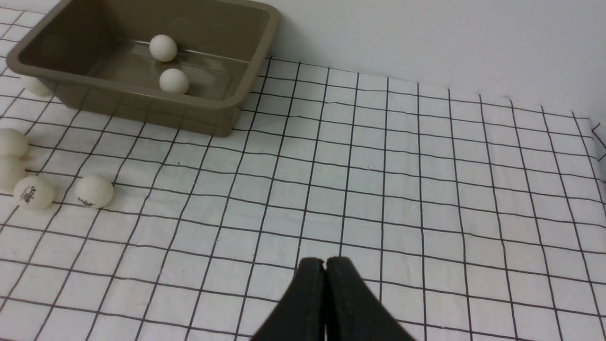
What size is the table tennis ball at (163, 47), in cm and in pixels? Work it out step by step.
Real span ≈ 4.0 cm
Opposite edges: (163, 34), (163, 61)
Span in the image = 61 − 34 = 27 px
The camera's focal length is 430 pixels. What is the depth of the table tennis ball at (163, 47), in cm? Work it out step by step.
Depth = focal length × real span / span in the image = 430 × 4.0 / 27 = 63.7 cm
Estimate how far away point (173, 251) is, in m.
0.48
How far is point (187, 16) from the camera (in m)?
0.66
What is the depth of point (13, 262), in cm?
46.3
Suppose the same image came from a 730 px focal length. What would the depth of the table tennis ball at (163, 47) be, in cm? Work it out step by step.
Depth = focal length × real span / span in the image = 730 × 4.0 / 27 = 108.1 cm
